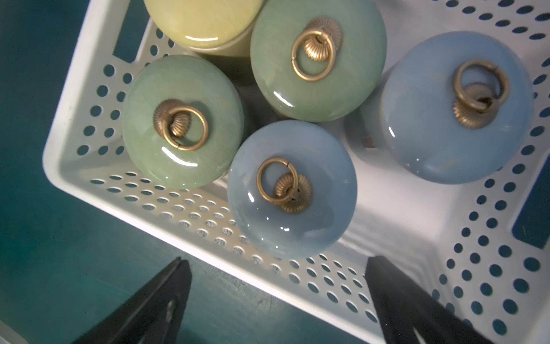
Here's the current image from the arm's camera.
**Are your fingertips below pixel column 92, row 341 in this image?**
no

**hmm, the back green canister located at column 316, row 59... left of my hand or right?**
right

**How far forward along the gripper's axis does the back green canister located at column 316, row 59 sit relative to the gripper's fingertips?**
around 0.056 m

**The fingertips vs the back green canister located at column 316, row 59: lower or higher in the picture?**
lower

